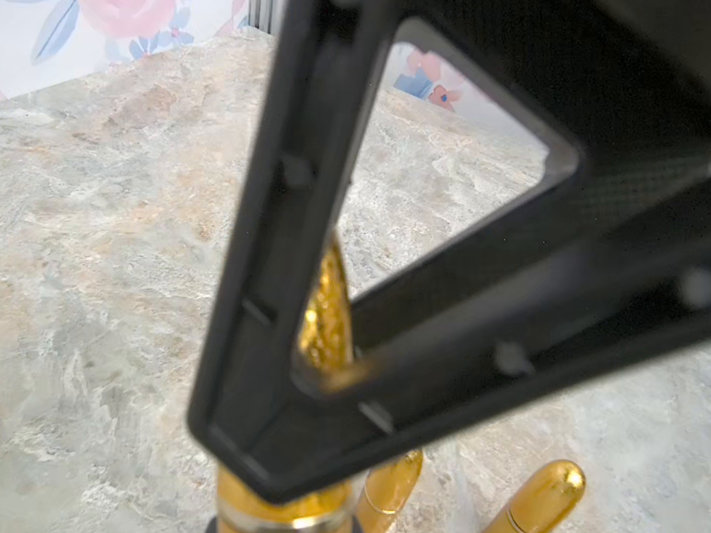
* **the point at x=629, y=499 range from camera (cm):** 30.9
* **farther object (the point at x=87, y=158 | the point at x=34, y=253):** point at x=87, y=158
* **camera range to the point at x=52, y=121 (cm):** 44.9
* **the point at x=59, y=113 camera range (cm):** 46.2
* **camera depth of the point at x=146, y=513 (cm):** 23.4
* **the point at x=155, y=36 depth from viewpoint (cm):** 60.5
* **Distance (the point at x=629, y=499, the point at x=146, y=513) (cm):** 26.7
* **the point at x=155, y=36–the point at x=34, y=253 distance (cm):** 39.0
